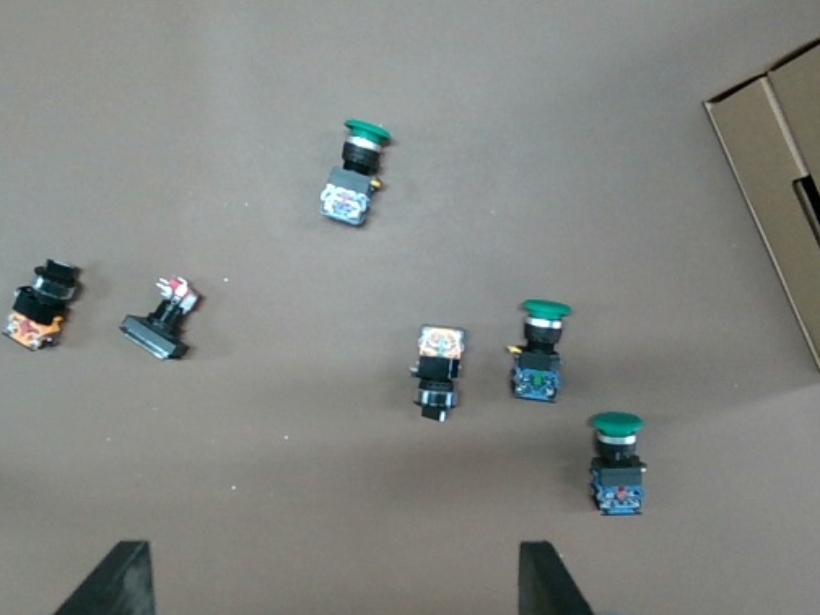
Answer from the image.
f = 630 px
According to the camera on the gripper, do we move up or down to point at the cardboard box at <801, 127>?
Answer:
up
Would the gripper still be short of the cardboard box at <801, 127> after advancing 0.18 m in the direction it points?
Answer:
yep
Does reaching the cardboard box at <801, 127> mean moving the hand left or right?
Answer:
right
